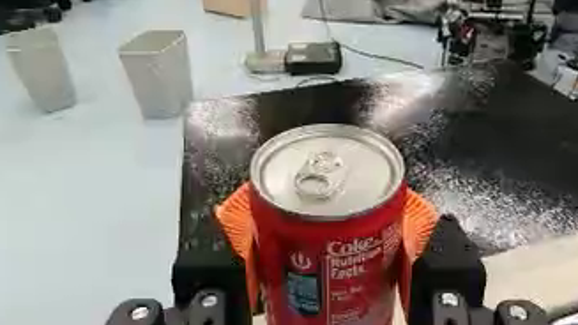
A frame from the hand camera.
which is deeper the can or the gray bin at (158, 60)
=> gray bin
Confirm or deny: the gray bin at (158, 60) is wider than 400 millimeters. Yes or no?
=> No
length the gray bin at (158, 60) please
(Unit: mm) Digits only.
=> 432
